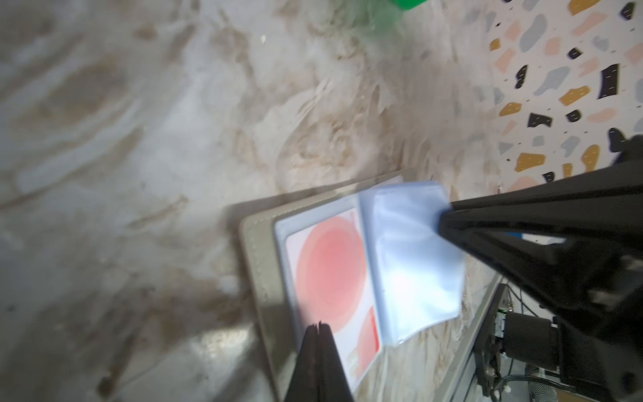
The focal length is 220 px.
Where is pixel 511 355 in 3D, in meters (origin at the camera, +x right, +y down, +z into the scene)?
(0.283, 0.196, 0.329)

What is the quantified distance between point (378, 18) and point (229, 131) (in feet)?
0.535

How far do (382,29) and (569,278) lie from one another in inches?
7.61

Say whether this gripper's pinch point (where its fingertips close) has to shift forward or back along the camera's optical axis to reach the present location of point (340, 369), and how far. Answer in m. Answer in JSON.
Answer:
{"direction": "back", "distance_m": 0.024}

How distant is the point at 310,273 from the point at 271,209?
0.034m

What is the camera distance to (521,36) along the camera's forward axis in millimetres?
501

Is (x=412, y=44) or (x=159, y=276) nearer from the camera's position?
(x=159, y=276)

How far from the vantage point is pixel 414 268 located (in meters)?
0.143

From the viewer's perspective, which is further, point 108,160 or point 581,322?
point 581,322

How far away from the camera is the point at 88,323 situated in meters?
0.062

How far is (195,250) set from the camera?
0.267ft

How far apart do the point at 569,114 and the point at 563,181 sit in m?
0.584

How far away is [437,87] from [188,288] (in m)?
0.299

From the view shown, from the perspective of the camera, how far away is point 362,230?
137mm

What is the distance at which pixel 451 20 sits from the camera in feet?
1.007

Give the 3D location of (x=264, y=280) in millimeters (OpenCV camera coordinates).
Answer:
(-22, 27, 94)

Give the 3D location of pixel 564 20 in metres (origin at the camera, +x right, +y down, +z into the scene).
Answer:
(0.497, -0.360, 0.458)

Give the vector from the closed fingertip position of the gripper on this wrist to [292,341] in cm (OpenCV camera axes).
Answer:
(-1.1, 0.4, 0.8)

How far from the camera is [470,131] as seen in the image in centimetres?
34.1

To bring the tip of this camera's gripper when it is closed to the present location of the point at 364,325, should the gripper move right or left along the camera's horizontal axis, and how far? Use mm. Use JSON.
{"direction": "right", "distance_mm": 28}

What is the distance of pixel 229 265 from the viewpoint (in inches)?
3.51

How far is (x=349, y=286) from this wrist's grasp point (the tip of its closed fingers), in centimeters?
3.8

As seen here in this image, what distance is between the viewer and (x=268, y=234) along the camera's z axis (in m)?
0.097

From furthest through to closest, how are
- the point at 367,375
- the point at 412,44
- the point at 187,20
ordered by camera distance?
1. the point at 412,44
2. the point at 367,375
3. the point at 187,20

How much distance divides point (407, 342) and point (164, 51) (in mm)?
218

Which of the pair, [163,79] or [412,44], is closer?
[163,79]

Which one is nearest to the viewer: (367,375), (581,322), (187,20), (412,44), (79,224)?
(79,224)
